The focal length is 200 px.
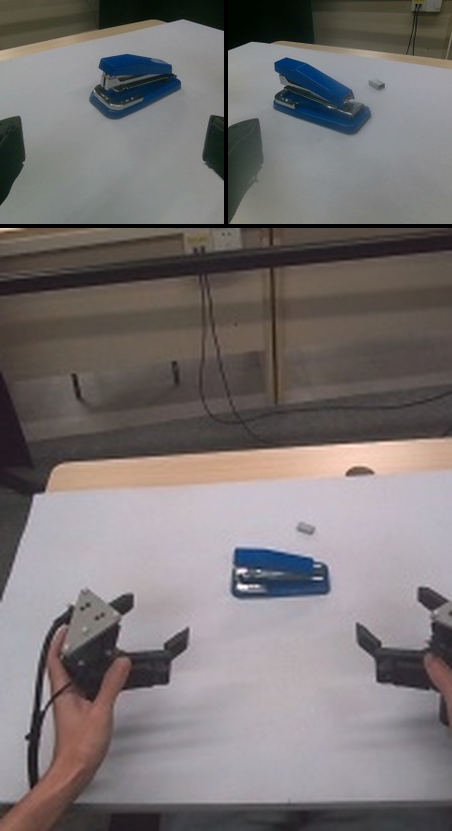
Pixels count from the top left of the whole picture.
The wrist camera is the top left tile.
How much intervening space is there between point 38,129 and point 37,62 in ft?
0.540

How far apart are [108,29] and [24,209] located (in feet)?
1.704

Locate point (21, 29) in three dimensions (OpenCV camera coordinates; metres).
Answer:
(-0.633, -0.581, 1.362)

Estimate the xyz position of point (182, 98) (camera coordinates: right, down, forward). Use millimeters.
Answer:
(96, -19, 290)

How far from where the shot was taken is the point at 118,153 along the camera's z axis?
8.03 inches

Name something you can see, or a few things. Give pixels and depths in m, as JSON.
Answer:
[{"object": "stapler", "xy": [134, 84], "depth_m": 0.260}]

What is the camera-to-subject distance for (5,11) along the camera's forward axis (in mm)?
1236

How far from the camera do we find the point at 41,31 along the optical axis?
1.469 meters

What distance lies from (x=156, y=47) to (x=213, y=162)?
0.375 meters

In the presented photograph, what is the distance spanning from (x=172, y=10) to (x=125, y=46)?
2.146ft

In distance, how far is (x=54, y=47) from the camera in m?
0.448

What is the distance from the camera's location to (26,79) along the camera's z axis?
29.6cm

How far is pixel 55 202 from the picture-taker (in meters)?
0.159

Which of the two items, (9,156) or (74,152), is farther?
(74,152)

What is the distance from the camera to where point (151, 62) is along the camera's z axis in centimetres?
25.9

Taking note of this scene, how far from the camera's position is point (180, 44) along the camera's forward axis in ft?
1.480

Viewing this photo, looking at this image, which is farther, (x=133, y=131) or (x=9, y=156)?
(x=133, y=131)

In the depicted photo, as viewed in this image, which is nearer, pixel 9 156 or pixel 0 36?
pixel 9 156
